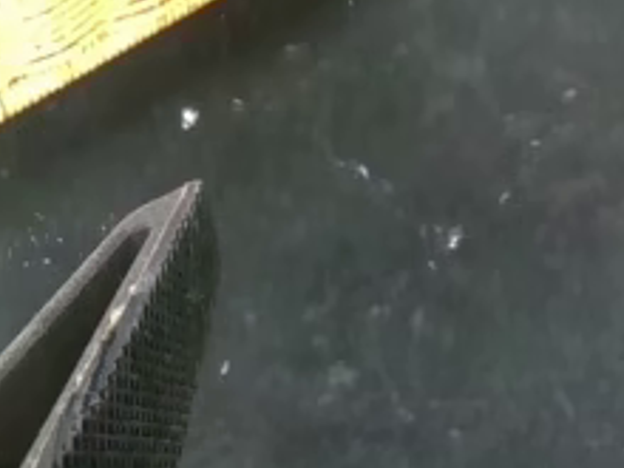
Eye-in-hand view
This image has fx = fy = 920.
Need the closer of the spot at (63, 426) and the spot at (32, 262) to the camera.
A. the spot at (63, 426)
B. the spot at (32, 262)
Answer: A
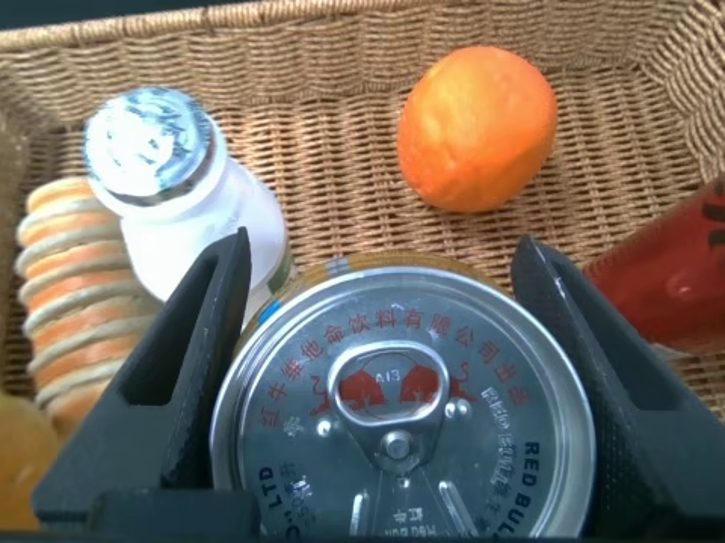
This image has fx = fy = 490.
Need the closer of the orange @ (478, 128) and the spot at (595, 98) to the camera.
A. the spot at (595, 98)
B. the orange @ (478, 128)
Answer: B
